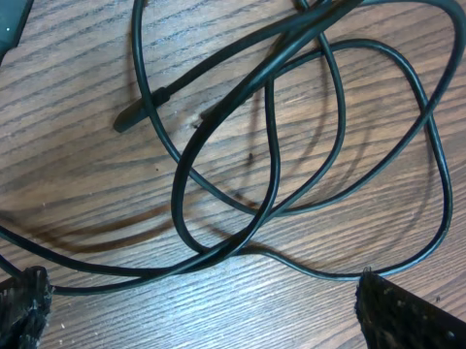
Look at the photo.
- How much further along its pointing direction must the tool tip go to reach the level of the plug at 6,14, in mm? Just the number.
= 80
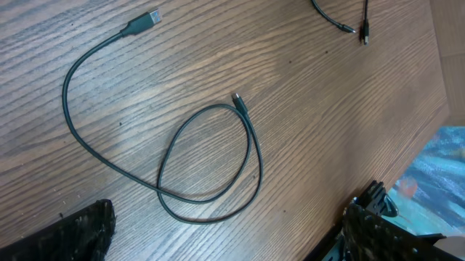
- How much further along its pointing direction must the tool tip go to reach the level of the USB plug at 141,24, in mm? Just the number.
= 207
